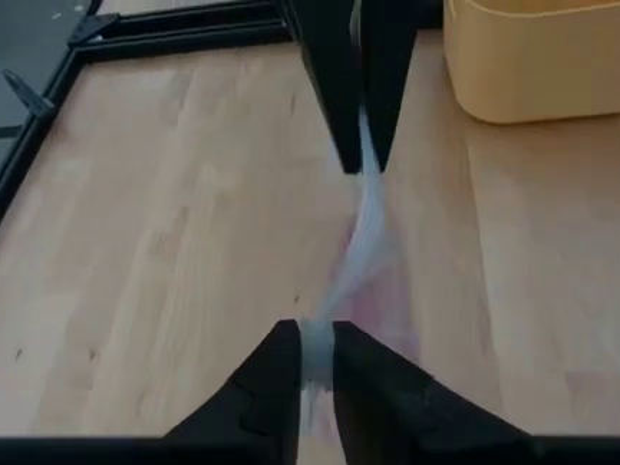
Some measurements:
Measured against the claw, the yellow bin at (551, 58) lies right.
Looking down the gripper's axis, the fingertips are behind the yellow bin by 30.1 centimeters.
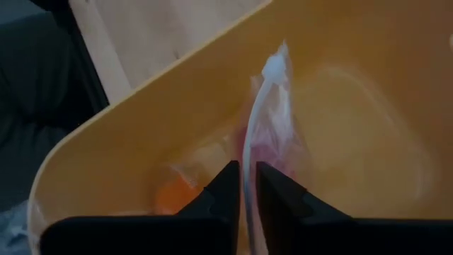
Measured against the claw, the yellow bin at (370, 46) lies right.
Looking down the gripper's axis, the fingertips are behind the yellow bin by 10.9 centimeters.
